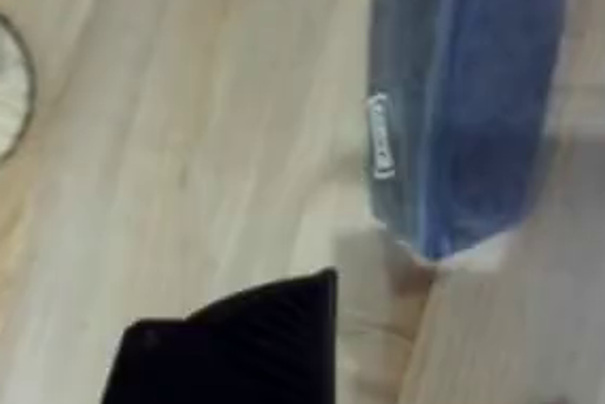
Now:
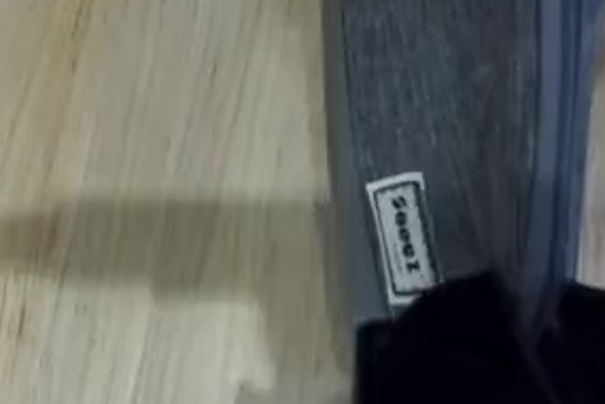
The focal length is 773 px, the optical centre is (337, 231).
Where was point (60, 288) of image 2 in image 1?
[206, 157]
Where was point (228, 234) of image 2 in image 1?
[308, 130]
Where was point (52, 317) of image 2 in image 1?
[200, 175]
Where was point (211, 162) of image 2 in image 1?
[302, 82]
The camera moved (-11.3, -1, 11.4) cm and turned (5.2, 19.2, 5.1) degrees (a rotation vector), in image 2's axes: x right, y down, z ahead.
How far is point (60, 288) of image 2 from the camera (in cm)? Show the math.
In image 1: (206, 157)
Lens distortion: small
With the camera's turn undone = (206, 157) rotated by (-5.2, -19.2, -5.1) degrees = (-91, 249)
Shift in x = -91 - 60 = -151 px
Pixels from centre = -91 - 337 = -428 px
Depth = (focal length * move right - pixels from centre * move ahead) / shift = (773 * (-11.3) - (-428) * 11.4) / (-151) = (-8734.9 - (-4879.2)) / (-151) = -3855.7 / (-151) = 25.5 cm
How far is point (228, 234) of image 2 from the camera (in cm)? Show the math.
In image 1: (308, 130)
Lens distortion: small
With the camera's turn undone = (308, 130) rotated by (-5.2, -19.2, -5.1) degrees = (30, 212)
Shift in x = 30 - 228 = -198 px
Pixels from centre = 30 - 337 = -307 px
Depth = (focal length * move right - pixels from centre * move ahead) / shift = (773 * (-11.3) - (-307) * 11.4) / (-198) = (-8734.9 - (-3499.8)) / (-198) = -5235.1 / (-198) = 26.4 cm
